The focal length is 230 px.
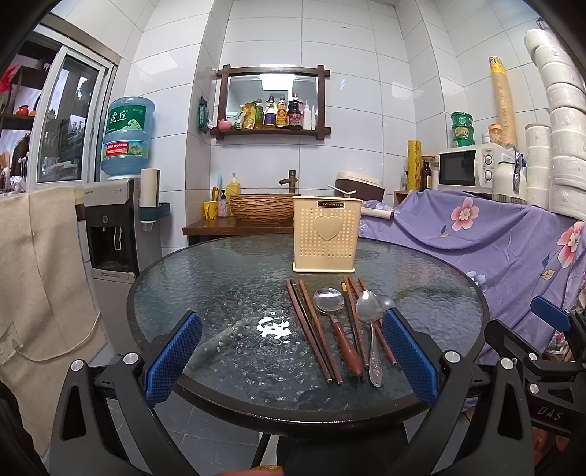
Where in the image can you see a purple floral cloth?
(494, 238)

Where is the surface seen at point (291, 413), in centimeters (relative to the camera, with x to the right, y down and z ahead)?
(-0.1, 13.6, 14.5)

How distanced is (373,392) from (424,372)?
0.14m

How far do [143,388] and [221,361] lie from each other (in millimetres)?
170

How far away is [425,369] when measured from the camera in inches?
2.48

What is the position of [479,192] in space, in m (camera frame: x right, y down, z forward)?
(0.878, -0.255, 0.764)

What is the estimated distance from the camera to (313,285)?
0.41 m

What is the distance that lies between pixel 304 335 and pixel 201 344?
125 millimetres

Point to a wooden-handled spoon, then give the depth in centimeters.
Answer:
(339, 330), 25.5 centimeters

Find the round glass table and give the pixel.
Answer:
(220, 286)

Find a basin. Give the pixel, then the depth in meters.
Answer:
[260,209], 1.037 meters

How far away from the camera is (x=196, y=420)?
26.08 inches

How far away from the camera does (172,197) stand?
1.02 m

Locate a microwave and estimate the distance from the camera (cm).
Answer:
(469, 167), 81.4 cm

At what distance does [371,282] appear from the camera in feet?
1.38

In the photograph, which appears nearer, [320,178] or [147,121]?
[147,121]

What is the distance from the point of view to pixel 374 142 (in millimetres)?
1394

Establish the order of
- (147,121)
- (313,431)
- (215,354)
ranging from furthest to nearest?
(147,121), (215,354), (313,431)

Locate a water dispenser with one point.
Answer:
(114, 220)

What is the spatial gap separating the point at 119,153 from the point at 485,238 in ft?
5.09

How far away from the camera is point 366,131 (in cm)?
137.2

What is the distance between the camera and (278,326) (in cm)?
28.0
